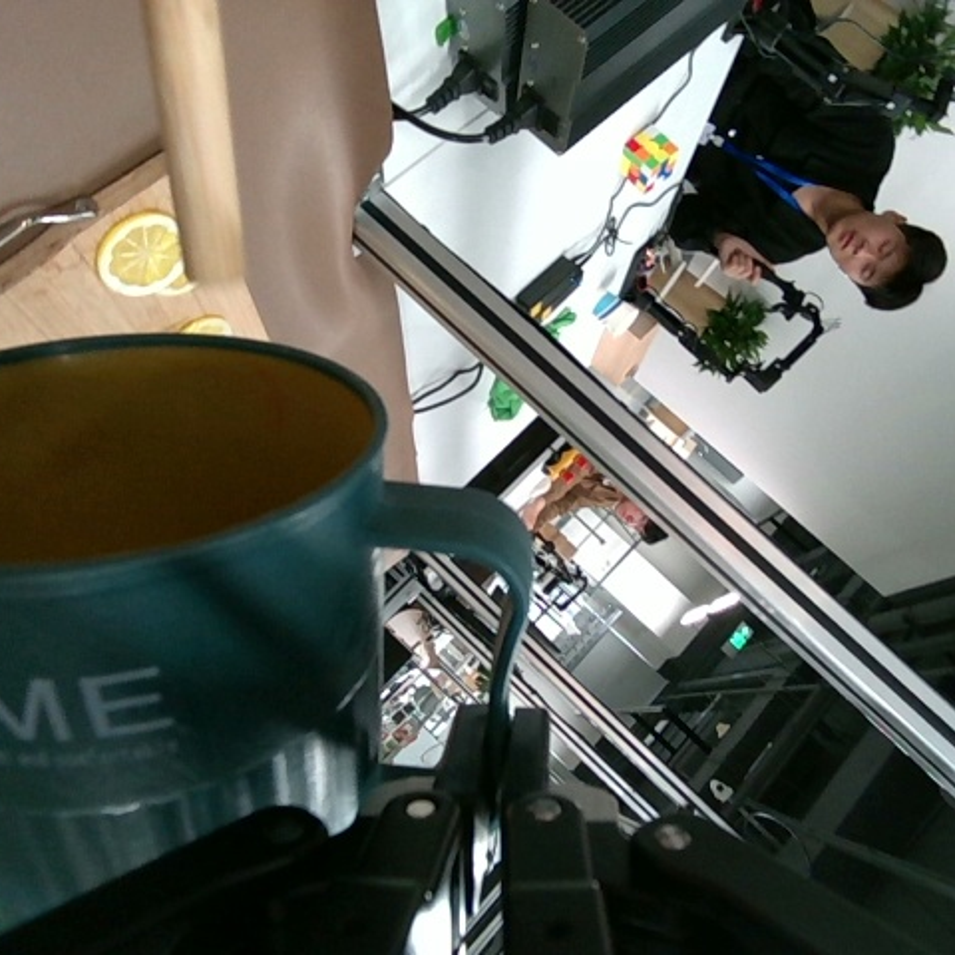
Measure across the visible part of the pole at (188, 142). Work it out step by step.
True span ~ 1.3 cm
Edge pixels: (164, 145), (232, 137)
Span in pixels = sqrt((232 - 164)**2 + (145 - 137)**2) = 68 px
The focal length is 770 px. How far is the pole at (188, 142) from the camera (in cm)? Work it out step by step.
Depth = focal length * true span / span in pixels = 770 * 1.3 / 68 = 14.7 cm
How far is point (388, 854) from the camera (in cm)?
10.5
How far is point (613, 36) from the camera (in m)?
0.544
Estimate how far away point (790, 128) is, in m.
1.688
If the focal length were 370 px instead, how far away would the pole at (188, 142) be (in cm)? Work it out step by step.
Depth = focal length * true span / span in pixels = 370 * 1.3 / 68 = 7.1 cm
